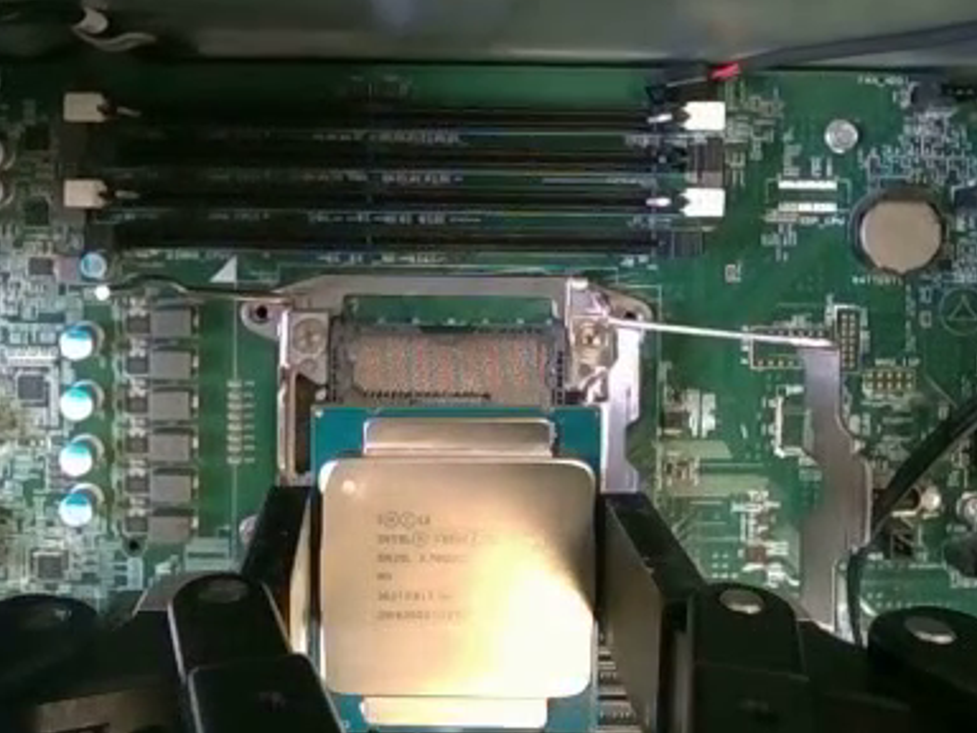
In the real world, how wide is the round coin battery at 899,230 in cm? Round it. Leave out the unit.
2
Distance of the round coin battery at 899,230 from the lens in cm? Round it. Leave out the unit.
25
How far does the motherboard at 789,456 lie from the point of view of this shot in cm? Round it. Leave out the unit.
26
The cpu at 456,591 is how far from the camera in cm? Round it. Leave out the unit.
14
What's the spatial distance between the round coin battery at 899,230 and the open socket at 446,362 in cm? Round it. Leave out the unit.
12
